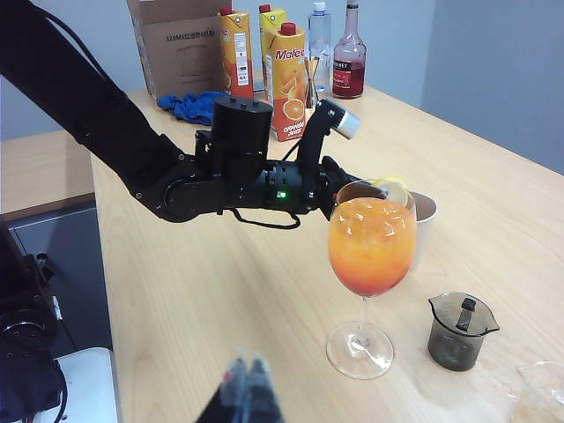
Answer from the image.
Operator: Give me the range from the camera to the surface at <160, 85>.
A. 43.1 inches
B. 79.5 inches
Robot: A. 43.1 inches
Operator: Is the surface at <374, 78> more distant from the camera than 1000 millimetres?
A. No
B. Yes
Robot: B. Yes
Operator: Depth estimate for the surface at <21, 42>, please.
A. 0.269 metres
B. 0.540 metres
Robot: A. 0.269 metres
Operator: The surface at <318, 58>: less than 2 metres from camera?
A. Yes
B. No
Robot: A. Yes
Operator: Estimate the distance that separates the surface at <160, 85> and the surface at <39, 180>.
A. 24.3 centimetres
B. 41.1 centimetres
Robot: B. 41.1 centimetres
